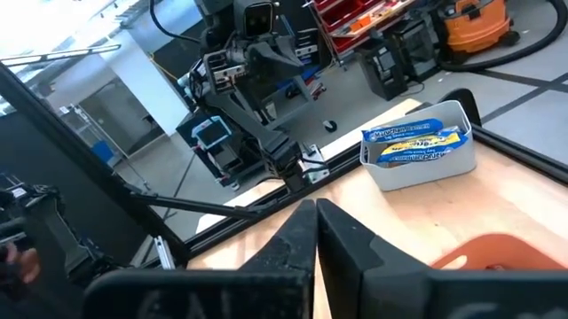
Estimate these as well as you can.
The grey plastic bin seen at column 422, row 168 appears at a camera distance of 19.9 inches.
From the lens, point column 335, row 56 is about 166.9 inches away.
In camera coordinates, point column 502, row 183 has a depth of 17.5 inches.
The range from the camera to point column 129, row 76 is 185.1 inches.
